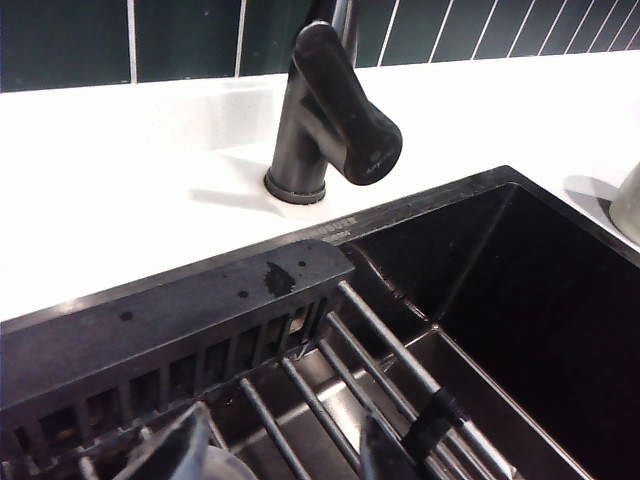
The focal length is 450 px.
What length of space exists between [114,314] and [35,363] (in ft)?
0.126

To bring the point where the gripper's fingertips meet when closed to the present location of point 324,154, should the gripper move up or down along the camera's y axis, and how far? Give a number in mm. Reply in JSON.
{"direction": "up", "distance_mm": 93}

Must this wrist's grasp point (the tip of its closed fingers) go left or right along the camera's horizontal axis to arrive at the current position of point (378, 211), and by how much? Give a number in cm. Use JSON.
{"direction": "right", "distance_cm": 4.8}

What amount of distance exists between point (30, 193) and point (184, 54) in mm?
133

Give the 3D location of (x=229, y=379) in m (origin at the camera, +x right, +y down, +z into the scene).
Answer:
(-0.062, 0.086, 0.283)

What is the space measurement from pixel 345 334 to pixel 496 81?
0.412 meters

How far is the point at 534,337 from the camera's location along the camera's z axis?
459mm

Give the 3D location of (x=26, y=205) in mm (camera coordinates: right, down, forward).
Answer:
(-181, -21, 273)

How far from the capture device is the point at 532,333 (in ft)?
1.509

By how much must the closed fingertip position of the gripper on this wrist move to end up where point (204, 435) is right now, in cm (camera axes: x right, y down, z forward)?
(-1.6, 0.2, -0.2)

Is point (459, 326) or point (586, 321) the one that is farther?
point (459, 326)

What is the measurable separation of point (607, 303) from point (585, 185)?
14.2 cm

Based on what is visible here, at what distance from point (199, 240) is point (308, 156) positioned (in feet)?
0.303

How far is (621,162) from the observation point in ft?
1.810

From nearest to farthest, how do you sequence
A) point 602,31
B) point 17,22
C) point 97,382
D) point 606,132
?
point 97,382 < point 17,22 < point 606,132 < point 602,31

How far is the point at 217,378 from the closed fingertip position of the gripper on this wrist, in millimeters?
196

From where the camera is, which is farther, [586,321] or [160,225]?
[586,321]

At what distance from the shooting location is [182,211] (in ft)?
0.992

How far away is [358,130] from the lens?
0.245 meters

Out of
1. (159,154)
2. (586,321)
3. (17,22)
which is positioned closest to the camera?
(17,22)

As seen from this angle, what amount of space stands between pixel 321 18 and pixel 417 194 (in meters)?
0.169

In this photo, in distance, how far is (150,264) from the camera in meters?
0.262

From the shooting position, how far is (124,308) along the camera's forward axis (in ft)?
0.748

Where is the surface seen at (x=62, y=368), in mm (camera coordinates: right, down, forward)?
(-116, 55, 199)

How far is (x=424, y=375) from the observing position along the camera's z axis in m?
0.252

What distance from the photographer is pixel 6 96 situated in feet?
0.848
